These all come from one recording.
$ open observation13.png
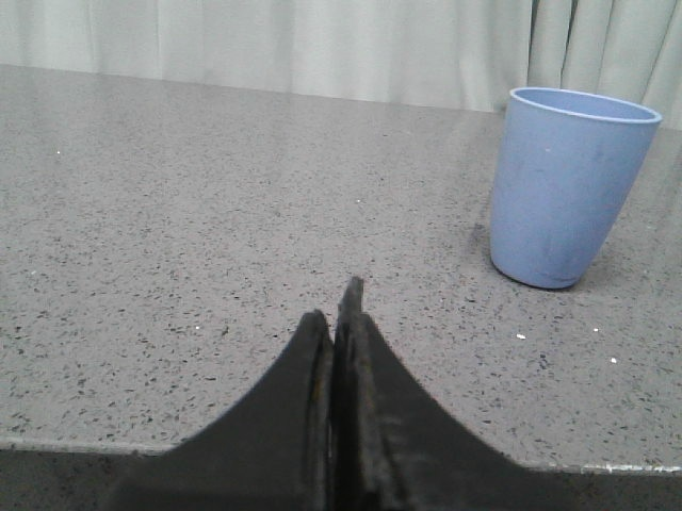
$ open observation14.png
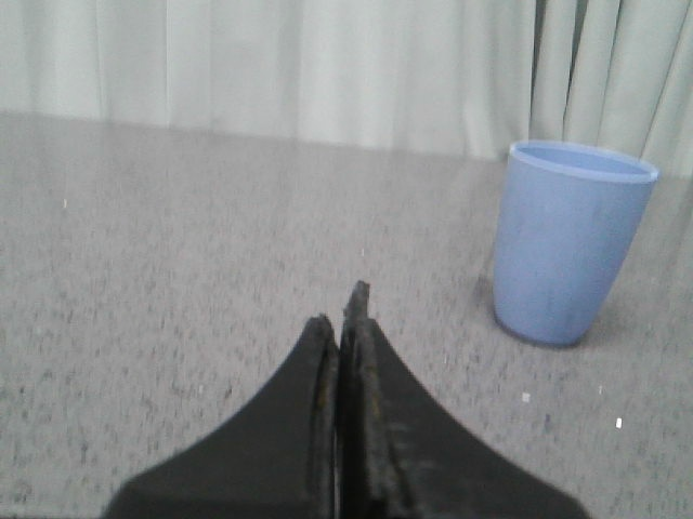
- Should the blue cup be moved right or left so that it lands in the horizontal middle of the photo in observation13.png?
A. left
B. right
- A.
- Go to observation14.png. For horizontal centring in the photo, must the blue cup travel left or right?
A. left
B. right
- A.
